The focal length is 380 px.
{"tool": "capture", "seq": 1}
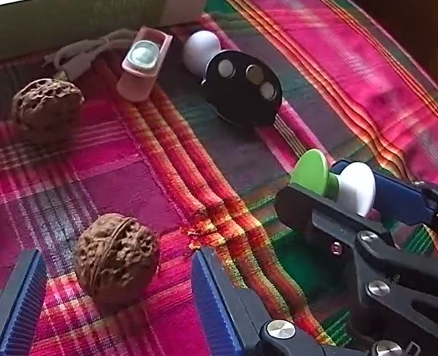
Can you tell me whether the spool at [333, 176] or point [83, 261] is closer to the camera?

point [83, 261]

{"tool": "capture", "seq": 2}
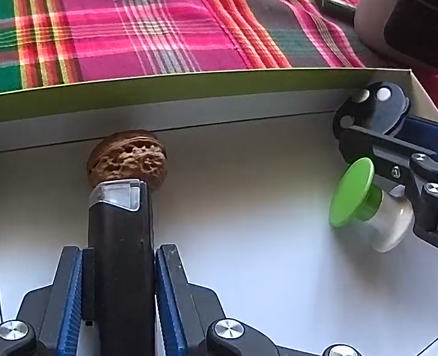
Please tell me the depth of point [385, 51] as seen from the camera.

0.271 m

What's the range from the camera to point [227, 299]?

0.140 m

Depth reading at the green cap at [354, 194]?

0.156 m

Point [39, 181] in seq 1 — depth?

0.140 m

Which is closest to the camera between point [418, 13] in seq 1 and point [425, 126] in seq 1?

point [425, 126] in seq 1

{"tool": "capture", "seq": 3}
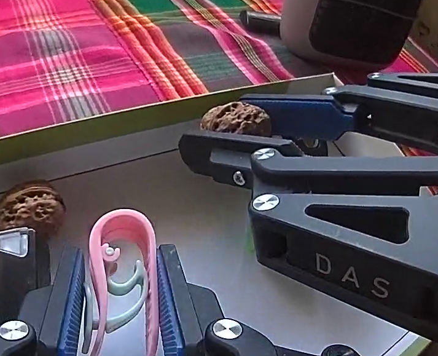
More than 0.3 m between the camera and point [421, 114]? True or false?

false

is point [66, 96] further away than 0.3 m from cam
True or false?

false

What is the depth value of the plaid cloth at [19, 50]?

0.211 m

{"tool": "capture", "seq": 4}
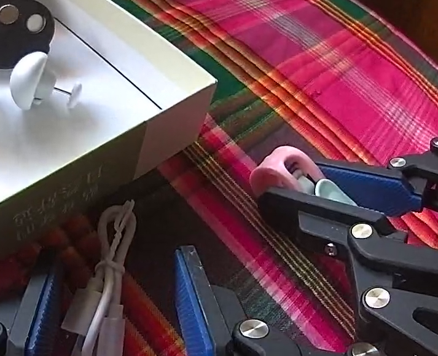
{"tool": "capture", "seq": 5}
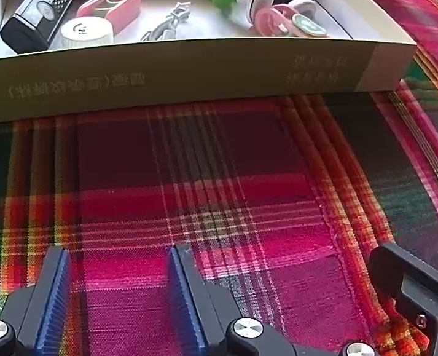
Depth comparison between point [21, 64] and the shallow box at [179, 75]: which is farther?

the shallow box at [179, 75]

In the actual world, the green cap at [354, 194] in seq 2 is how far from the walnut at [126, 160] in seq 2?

0.096 m

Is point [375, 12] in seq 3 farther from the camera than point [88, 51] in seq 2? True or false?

true

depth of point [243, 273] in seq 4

0.139 m

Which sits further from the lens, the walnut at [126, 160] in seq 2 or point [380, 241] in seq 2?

point [380, 241] in seq 2

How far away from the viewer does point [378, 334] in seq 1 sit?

0.097 m

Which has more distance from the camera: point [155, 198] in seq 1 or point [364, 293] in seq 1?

point [155, 198] in seq 1

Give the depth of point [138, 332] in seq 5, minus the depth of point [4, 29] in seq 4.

-0.035 m

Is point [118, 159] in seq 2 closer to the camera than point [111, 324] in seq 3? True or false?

false

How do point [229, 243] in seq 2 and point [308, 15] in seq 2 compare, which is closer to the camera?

point [229, 243] in seq 2

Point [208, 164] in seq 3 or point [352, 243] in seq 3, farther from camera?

point [208, 164] in seq 3

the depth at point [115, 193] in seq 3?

0.169 m

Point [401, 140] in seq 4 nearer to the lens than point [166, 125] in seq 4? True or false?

false

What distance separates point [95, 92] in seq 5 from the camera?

0.154 m

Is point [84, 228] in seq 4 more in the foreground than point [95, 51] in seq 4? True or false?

true

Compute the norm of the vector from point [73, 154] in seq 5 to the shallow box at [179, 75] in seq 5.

0.057 m

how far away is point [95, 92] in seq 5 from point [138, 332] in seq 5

0.100 m

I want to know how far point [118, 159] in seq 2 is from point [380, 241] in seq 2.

0.121 m

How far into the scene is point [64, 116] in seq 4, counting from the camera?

0.152 m

